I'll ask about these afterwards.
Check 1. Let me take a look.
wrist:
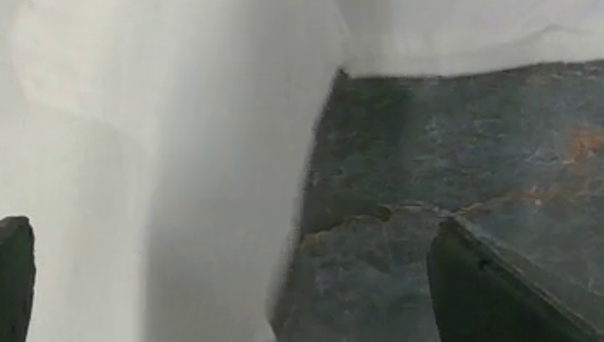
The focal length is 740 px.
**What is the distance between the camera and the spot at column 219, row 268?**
About 0.251 meters.

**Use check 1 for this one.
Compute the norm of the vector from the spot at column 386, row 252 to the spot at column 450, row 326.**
About 0.112 meters.

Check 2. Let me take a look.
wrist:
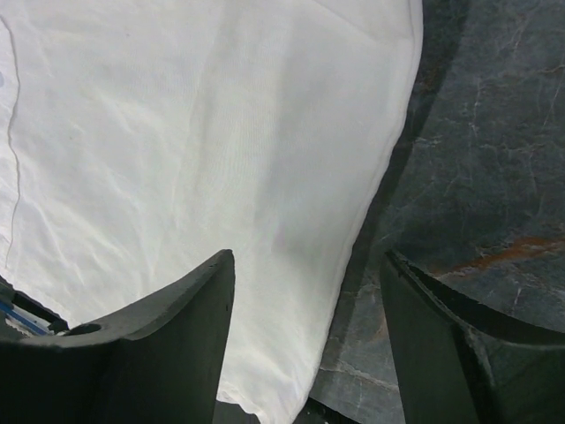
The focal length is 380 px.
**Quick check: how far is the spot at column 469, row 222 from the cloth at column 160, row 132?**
About 0.147 meters.

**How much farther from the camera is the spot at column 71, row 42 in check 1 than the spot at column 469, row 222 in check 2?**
0.134 meters.

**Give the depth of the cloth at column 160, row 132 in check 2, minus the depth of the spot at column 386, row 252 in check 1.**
-0.059 meters.

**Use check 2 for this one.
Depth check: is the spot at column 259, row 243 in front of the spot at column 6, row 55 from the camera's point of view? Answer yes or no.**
Yes.

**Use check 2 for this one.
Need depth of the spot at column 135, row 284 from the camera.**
About 0.236 meters.

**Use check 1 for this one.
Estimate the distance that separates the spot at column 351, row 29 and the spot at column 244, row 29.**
About 0.037 meters.

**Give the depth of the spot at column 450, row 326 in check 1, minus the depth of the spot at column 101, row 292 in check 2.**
-0.113 meters.

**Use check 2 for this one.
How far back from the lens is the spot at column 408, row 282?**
About 0.106 meters.

